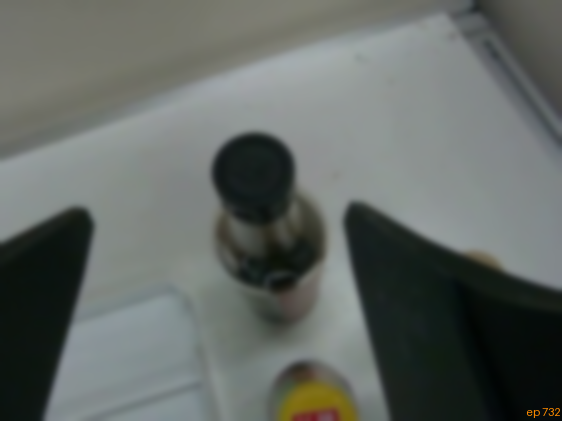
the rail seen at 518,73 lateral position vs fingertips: 30.7 centimetres right
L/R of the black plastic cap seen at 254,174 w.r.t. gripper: Right
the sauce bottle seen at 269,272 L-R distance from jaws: 2.3 centimetres right
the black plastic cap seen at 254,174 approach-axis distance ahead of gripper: 1.7 centimetres
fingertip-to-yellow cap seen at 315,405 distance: 9.3 centimetres
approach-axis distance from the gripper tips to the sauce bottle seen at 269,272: 1.4 centimetres
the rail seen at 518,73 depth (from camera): 46.0 centimetres
